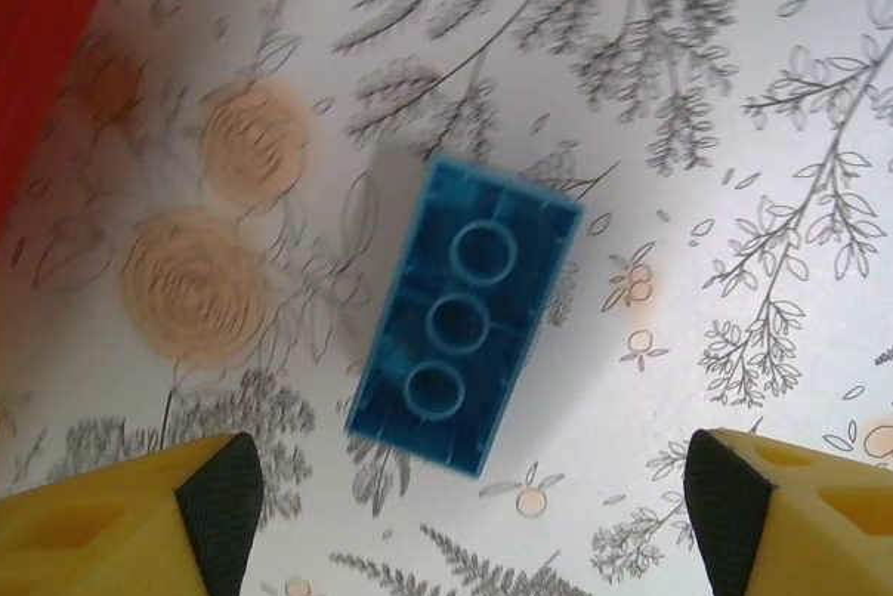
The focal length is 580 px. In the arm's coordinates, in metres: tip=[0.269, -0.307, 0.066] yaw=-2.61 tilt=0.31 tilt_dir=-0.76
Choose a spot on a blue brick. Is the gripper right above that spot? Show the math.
Blue brick: pixel (463, 314)
Where the gripper would land: (482, 387)
Error right in the picture ≈ -0.004 m
Error up in the picture ≈ 0.016 m
Picture right, in the arm's axes = (cos(yaw), sin(yaw)) = (cos(-2.61), sin(-2.61)) = (-0.862, -0.507)
Picture up, in the arm's axes = (-sin(yaw), cos(yaw)) = (0.507, -0.862)
Move = error right × picture right + error up × picture up = -0.004 × (-0.862, -0.507) + 0.016 × (0.507, -0.862) = (0.012, -0.012) m
Target = tip + move = (0.269, -0.307) + (0.012, -0.012) = (0.281, -0.319) m
Length of the move = √(0.012² + (-0.012)²) = 0.017 m
Lined up (within 0.02 m)? 0.017 < 0.02, so yes
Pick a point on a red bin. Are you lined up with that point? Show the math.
Red bin: pixel (27, 42)
Where the gripper would land: (482, 387)
Error right in the picture ≈ -0.084 m
Error up in the picture ≈ 0.072 m
Picture right, in the arm's axes = (cos(yaw), sin(yaw)) = (cos(-2.61), sin(-2.61)) = (-0.862, -0.507)
Picture up, in the arm's axes = (-sin(yaw), cos(yaw)) = (0.507, -0.862)
Move = error right × picture right + error up × picture up = -0.084 × (-0.862, -0.507) + 0.072 × (0.507, -0.862) = (0.109, -0.019) m
Target = tip + move = (0.269, -0.307) + (0.109, -0.019) = (0.378, -0.326) m
Length of the move = √(0.109² + (-0.019)²) = 0.111 m
Lined up (within 0.02 m)? 0.111 ≥ 0.02, so no
